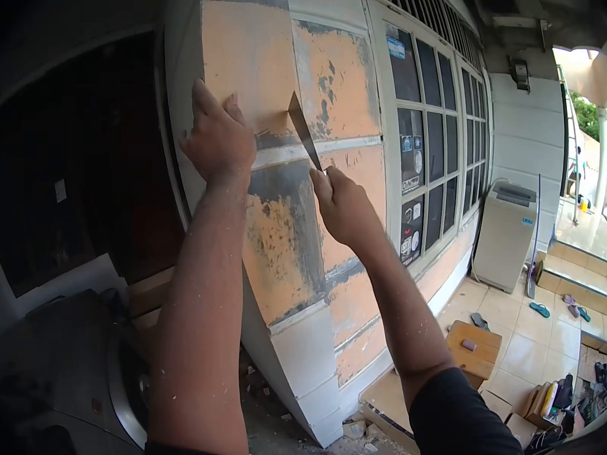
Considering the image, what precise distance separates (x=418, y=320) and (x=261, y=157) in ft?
1.114

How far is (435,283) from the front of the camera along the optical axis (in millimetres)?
1222

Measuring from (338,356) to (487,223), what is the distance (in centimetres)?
169.9

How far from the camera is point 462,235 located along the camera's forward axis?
137.7 centimetres

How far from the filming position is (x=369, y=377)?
1.015 metres

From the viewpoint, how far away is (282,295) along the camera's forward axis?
44.3 centimetres

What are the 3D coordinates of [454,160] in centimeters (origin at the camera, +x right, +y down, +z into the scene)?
(81.8, -36.6, 104.3)

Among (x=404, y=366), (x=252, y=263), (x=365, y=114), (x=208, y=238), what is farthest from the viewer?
(x=365, y=114)

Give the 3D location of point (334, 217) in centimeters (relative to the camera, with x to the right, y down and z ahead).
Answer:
(3.9, -1.2, 29.4)

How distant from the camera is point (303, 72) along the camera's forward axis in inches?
16.24

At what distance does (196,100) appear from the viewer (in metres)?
0.268

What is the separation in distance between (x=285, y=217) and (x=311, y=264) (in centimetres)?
12.0

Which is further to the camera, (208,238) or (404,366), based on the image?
(404,366)

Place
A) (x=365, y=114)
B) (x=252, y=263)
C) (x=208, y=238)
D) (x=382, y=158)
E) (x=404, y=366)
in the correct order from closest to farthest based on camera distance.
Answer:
1. (x=208, y=238)
2. (x=404, y=366)
3. (x=252, y=263)
4. (x=365, y=114)
5. (x=382, y=158)

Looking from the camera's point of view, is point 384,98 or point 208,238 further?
point 384,98

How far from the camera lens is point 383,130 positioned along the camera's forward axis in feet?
2.000

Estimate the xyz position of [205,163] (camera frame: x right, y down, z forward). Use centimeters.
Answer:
(-12.6, -8.1, 27.5)

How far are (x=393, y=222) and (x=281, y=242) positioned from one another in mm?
472

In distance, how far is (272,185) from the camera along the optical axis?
14.60 inches

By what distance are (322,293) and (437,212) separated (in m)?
0.834

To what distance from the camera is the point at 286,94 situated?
1.099 feet

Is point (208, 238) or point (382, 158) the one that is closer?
point (208, 238)

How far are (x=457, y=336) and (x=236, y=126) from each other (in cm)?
117.0
